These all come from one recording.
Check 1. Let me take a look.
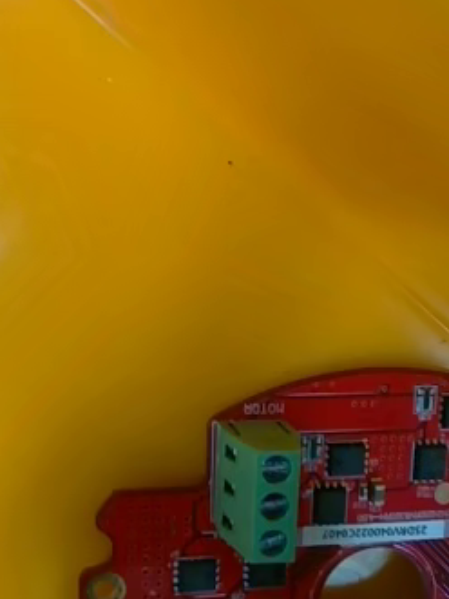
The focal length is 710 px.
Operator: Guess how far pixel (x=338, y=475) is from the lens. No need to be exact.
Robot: ~11cm
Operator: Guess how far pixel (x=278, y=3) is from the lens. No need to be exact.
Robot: ~9cm
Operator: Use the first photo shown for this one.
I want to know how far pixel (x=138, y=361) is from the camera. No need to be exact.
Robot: ~10cm
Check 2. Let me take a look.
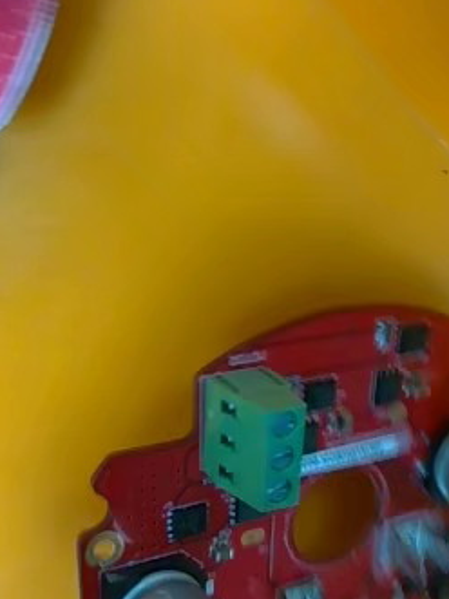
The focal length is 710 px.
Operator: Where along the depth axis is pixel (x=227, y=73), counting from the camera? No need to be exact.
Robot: ~11cm
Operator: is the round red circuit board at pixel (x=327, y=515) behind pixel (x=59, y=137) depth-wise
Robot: yes
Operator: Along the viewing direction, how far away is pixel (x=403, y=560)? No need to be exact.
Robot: ~14cm
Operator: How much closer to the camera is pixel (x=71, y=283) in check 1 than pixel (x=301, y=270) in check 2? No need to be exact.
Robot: 3cm
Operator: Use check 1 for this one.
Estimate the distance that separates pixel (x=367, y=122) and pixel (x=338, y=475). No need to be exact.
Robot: ~5cm
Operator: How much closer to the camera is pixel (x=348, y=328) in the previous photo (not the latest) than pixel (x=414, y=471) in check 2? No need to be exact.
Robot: 3cm
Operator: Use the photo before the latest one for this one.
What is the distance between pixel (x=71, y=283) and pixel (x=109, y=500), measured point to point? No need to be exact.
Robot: ~3cm
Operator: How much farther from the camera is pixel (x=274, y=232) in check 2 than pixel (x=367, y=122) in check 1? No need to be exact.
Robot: 2cm
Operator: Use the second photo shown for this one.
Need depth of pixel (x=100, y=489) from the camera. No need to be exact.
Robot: ~11cm
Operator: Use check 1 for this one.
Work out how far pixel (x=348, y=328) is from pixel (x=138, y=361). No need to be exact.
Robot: ~3cm
